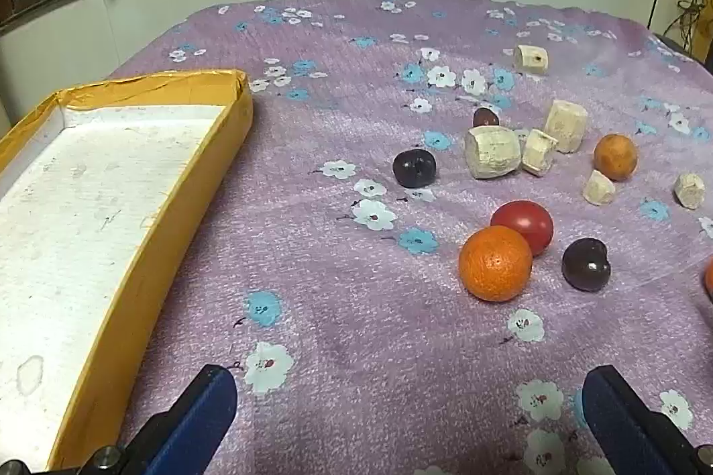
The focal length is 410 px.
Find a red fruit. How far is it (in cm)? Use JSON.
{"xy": [523, 225], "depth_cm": 19.6}
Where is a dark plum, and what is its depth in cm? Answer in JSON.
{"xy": [585, 264], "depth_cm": 18.8}
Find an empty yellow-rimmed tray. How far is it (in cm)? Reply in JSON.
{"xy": [180, 223], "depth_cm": 18.5}
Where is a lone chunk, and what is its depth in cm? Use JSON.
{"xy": [531, 58], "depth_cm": 35.6}
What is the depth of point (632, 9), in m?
1.092
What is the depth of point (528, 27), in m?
0.491
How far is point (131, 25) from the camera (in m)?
1.054
